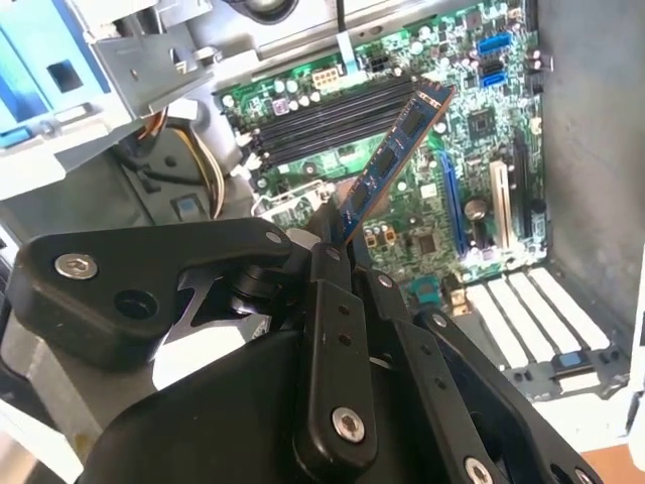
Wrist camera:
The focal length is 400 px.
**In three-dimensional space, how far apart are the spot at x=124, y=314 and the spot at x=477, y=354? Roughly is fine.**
~9 centimeters

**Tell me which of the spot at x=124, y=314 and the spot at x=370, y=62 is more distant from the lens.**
The spot at x=370, y=62

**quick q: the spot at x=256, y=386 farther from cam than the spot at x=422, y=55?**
No

